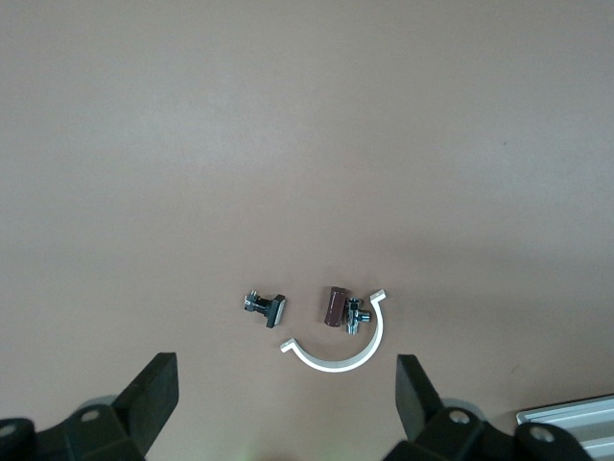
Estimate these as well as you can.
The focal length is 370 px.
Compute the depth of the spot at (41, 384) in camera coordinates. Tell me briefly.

Looks like 67cm.

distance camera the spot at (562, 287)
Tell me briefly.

Roughly 62cm.

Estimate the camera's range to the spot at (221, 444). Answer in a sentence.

I'd estimate 68cm.

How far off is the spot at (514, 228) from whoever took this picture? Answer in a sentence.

The spot at (514, 228) sits about 60cm away.

